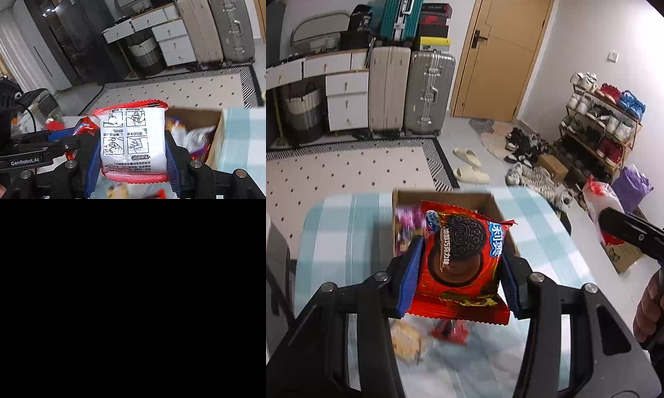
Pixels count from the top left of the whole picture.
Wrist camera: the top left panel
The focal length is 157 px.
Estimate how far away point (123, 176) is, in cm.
9.5
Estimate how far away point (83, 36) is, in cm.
222.8
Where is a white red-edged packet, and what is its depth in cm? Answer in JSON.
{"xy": [133, 141], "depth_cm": 10.0}
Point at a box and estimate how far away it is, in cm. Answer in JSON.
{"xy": [194, 118], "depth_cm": 40.9}
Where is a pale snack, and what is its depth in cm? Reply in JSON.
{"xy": [117, 196], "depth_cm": 35.1}
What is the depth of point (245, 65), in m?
1.361
